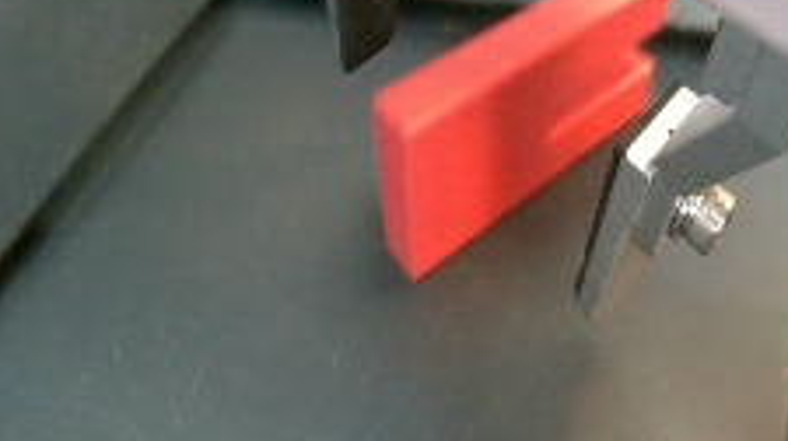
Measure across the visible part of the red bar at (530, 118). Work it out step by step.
Actual size ≈ 4.8 cm
Edges: (473, 42), (565, 166)
Apparent size = √((565 - 473)² + (166 - 42)²) = 154 px
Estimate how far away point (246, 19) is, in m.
0.237
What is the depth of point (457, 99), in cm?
13.5
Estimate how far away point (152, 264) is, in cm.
16.3
